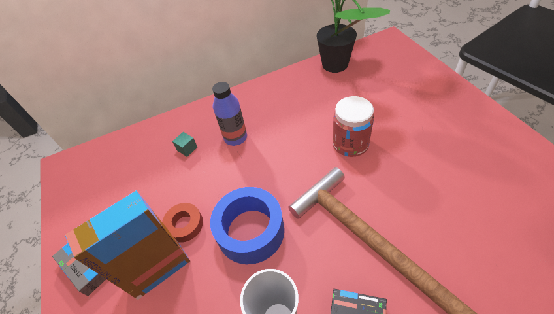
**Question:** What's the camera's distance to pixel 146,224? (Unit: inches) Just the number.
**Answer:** 16.4

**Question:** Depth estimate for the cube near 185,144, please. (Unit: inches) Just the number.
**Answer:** 25.6

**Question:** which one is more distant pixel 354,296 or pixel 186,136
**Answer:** pixel 186,136

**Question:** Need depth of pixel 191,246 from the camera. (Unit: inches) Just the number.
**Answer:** 21.7

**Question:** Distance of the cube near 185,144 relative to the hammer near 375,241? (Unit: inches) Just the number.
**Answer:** 15.3

